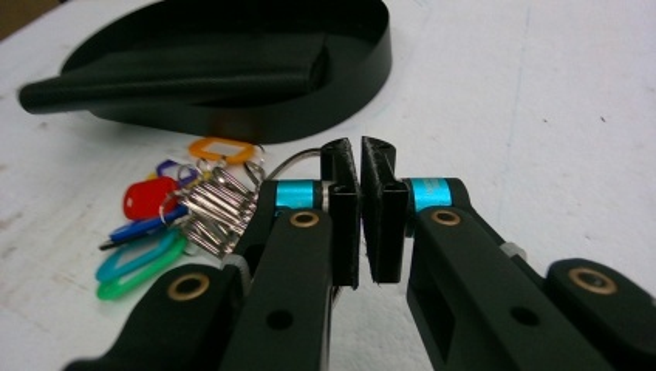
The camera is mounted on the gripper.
Check: the point at 546,153 nearer than 70 millimetres to camera? Return a boolean.
false
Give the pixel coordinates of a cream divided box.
can't see any cream divided box
Tell me the distance from the camera to the point at 152,107. In millimeters, please. A rough figure will do. Say it as you would aloud.
two hundred twenty-seven millimetres
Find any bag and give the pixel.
bag not visible
